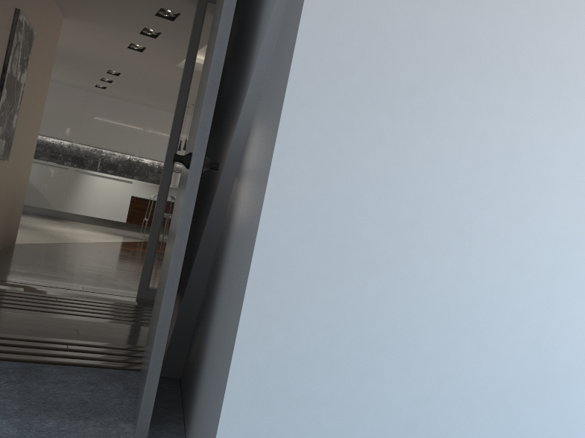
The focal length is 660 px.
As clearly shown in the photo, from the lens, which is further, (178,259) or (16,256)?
(16,256)

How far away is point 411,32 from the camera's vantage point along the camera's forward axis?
1.75 meters

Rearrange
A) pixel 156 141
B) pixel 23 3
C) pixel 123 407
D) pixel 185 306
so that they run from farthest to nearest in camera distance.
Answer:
pixel 156 141 > pixel 23 3 > pixel 185 306 > pixel 123 407

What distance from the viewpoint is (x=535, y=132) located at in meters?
1.85

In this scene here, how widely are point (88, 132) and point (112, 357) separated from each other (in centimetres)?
1053

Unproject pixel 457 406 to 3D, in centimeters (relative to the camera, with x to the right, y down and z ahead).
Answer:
(47, 53, 183)

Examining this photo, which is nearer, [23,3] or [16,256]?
[23,3]

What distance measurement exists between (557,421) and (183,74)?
13.5ft

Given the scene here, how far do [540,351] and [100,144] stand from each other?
40.4ft

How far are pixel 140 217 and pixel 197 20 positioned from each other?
8.41 metres

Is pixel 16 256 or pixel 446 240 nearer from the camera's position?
pixel 446 240

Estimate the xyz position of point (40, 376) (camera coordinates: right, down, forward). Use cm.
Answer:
(-103, 65, 282)

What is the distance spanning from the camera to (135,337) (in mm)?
3868

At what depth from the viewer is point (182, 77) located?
5.26 metres

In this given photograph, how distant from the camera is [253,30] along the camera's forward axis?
242cm

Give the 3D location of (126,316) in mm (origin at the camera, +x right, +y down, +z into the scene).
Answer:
(-1077, 639, 4420)

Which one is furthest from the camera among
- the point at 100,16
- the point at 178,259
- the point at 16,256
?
the point at 100,16

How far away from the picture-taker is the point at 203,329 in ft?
8.41

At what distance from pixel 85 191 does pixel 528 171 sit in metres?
11.9

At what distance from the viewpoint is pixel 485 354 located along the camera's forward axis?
1.84m

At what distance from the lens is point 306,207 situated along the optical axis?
67.3 inches

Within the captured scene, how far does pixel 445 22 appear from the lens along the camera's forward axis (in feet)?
5.81

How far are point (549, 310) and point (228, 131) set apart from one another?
1334 millimetres
